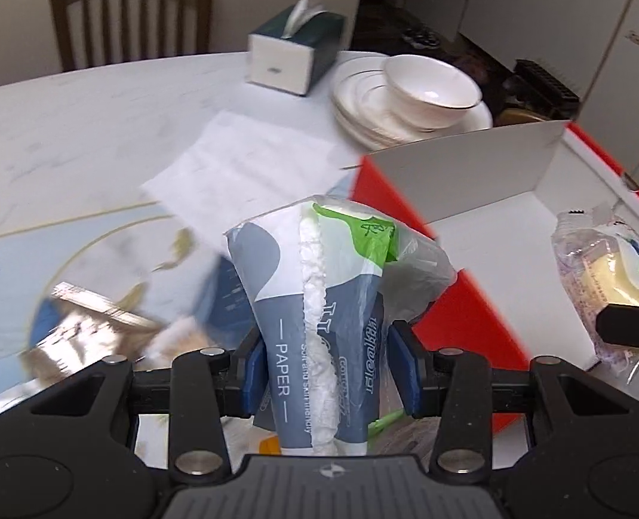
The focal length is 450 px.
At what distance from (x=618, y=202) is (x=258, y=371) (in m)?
0.426

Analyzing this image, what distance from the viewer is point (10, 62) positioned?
93.4cm

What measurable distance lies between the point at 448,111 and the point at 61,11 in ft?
3.386

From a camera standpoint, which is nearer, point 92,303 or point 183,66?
point 92,303

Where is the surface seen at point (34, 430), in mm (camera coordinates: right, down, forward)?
(-49, 31, 62)

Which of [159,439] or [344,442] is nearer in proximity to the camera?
[344,442]

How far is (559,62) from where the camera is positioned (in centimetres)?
178.1

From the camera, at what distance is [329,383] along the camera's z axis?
0.118 m

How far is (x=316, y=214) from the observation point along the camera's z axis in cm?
13.5

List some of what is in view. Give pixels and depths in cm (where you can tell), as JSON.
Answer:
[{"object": "grey-and-white tissue paper pack", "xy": [323, 298], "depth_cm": 12.5}, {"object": "bowl", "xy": [425, 88]}, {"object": "wooden chair", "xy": [133, 5], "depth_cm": 97.8}, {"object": "green tissue box", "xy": [293, 46], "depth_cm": 49.3}, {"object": "marble table", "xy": [8, 136], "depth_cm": 42.3}]

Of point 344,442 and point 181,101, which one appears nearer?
point 344,442

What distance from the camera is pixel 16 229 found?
34.7cm

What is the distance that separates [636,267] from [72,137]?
521 mm

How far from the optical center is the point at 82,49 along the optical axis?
1006 millimetres

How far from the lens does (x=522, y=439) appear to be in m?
0.296

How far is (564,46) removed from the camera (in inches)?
67.91

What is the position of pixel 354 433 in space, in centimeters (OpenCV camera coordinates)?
(0.9, 4.7, 11.5)

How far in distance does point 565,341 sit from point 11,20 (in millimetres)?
1348
